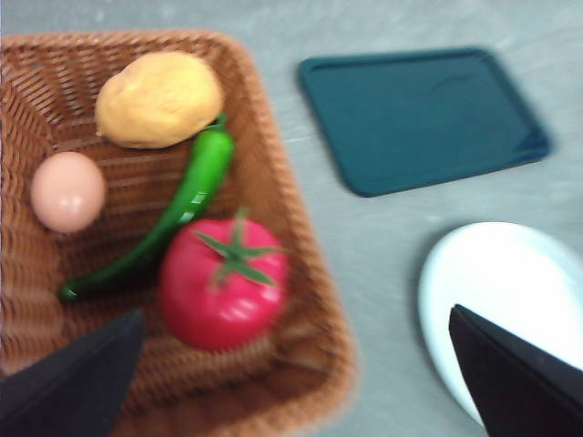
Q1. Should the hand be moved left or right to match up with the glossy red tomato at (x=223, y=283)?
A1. From what I can see, left.

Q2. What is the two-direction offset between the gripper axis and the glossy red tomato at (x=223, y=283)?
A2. The alignment correction needed for the glossy red tomato at (x=223, y=283) in gripper coordinates is 1.7 inches to the left and 1.8 inches down.

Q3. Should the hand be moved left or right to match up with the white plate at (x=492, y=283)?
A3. From what I can see, right.

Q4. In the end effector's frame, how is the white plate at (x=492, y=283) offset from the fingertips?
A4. The TCP reaches the white plate at (x=492, y=283) after a tool-frame translation of 6.7 inches to the right, 4.4 inches down and 8.6 inches forward.

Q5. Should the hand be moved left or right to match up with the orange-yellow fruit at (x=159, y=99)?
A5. From what I can see, left.

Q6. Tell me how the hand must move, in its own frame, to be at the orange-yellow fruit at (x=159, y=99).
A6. It's 3.8 inches to the left, 1.9 inches up and 7.6 inches forward.

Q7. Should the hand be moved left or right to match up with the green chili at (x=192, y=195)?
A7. From what I can see, left.

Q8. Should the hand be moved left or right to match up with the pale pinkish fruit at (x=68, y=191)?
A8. From what I can see, left.

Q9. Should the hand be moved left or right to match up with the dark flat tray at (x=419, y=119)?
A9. From what I can see, right.

